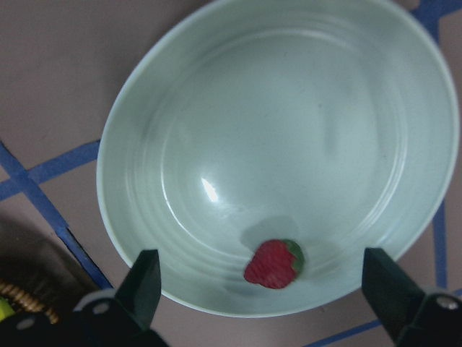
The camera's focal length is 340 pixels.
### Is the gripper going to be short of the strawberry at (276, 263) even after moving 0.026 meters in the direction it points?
Yes.

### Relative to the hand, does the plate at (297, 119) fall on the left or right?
Right.

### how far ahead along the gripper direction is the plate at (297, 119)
About 4 centimeters.

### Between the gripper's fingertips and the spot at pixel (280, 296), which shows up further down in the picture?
The spot at pixel (280, 296) is further down in the picture.

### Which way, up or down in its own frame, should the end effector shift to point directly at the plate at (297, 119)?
In the end effector's frame, pointing straight at the plate at (297, 119) requires the gripper to move up.

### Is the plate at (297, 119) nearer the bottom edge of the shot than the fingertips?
No.

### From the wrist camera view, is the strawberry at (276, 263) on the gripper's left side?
No.

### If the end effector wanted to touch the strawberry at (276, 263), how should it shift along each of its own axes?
1 centimeter to the right, then 3 centimeters down, then 5 centimeters forward.

